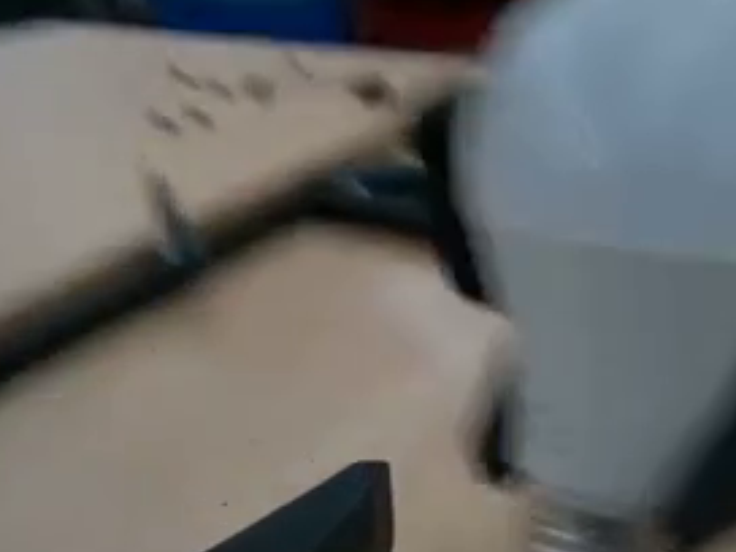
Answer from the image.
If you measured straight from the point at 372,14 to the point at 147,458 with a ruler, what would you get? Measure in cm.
247.6 cm

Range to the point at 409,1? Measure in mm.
Depth: 2650 mm.

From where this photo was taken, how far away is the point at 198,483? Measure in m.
Estimated at 0.365 m.

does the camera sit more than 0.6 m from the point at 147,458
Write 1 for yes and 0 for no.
0

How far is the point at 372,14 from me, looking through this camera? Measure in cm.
I'd estimate 271.0 cm.

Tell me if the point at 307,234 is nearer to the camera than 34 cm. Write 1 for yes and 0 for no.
0

